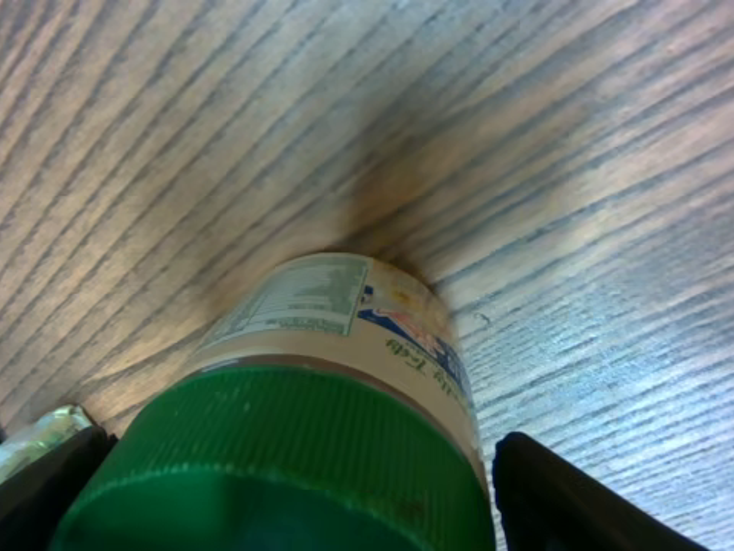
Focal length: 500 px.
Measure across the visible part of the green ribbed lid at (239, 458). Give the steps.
Actual size ~ 5.2 cm
Endpoints: (107, 458), (464, 458)
Size in pixels = 464 - 107 = 357 px
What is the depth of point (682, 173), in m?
0.113
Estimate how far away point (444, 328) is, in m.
0.118
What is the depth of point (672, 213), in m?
0.116
